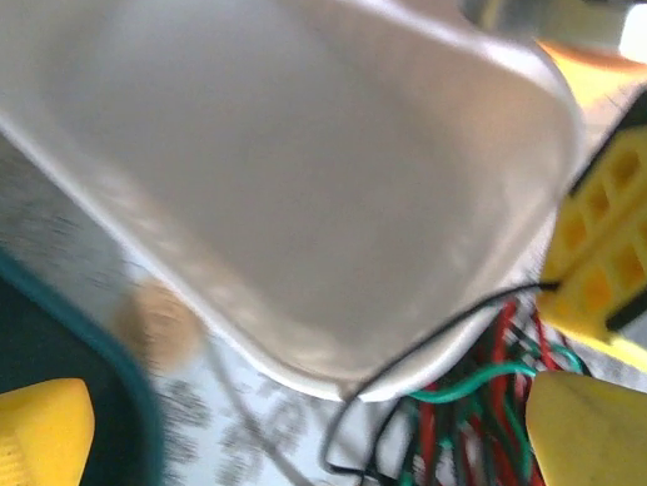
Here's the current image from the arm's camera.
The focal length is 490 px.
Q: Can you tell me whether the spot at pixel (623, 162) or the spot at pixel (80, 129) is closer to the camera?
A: The spot at pixel (623, 162)
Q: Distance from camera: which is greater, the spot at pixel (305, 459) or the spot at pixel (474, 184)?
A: The spot at pixel (474, 184)
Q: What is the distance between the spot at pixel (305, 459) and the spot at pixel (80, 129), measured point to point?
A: Around 186 mm
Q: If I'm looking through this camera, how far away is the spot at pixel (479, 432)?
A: Around 220 mm
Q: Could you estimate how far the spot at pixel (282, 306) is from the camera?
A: Around 225 mm
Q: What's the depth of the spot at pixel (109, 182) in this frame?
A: Around 225 mm
